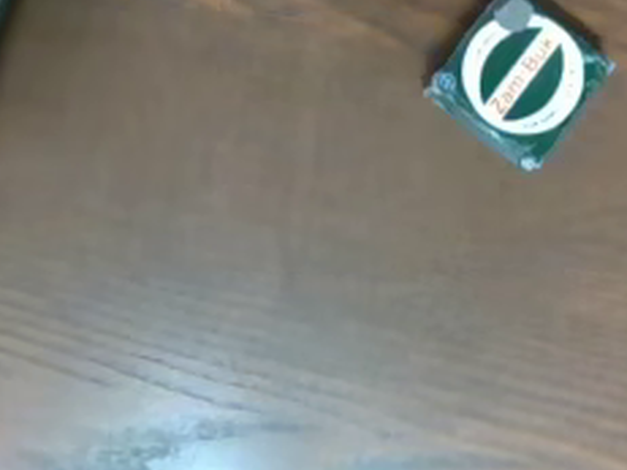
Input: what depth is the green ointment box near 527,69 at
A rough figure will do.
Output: That's 40 centimetres.
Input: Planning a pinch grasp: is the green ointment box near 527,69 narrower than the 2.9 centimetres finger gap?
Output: no
